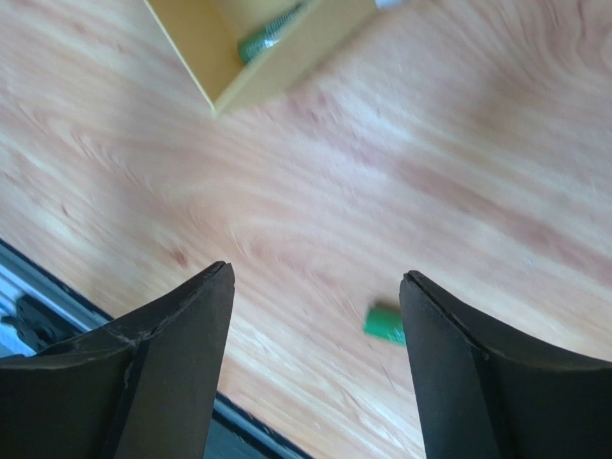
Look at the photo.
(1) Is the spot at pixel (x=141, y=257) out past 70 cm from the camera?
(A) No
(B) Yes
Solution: (A)
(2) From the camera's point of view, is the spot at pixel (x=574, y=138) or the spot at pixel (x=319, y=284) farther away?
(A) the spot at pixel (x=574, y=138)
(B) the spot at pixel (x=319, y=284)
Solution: (B)
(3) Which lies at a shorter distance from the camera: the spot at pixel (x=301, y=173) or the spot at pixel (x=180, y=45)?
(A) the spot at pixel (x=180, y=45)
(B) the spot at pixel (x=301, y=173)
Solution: (A)
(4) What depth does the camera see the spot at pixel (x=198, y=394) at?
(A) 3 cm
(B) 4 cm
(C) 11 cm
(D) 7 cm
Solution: (C)
